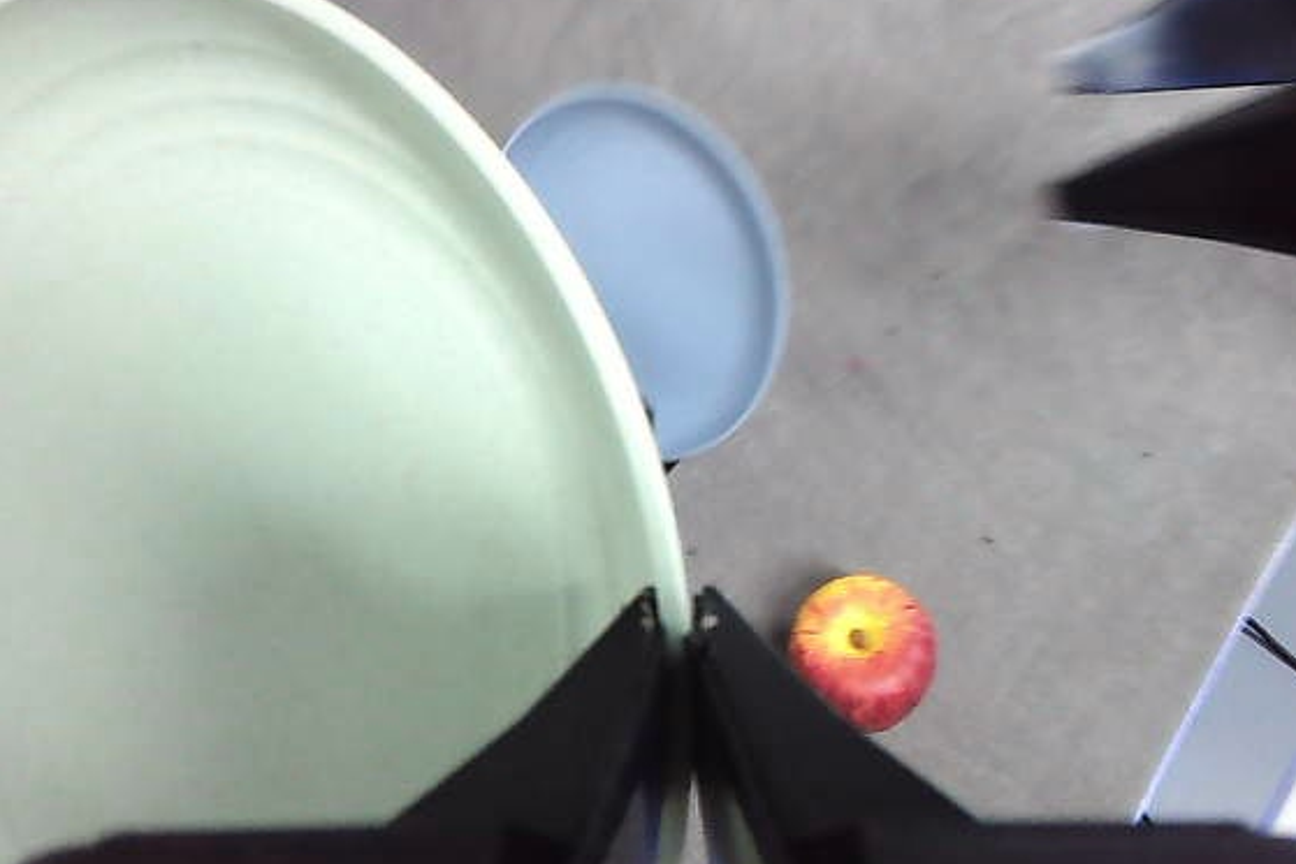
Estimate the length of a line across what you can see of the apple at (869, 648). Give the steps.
Actual size ≈ 7.0 cm
Edges: (813, 592), (920, 699)
Apparent size = √((920 - 813)² + (699 - 592)²) = 151 px
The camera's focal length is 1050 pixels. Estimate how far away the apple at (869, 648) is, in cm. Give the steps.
Depth = focal length · actual size / apparent size = 1050 · 7.0 / 151 = 48.7 cm
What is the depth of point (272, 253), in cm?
16.5
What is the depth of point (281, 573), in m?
0.176
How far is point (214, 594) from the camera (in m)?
0.180
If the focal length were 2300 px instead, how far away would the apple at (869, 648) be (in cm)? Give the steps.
Depth = focal length · actual size / apparent size = 2300 · 7.0 / 151 = 106.6 cm
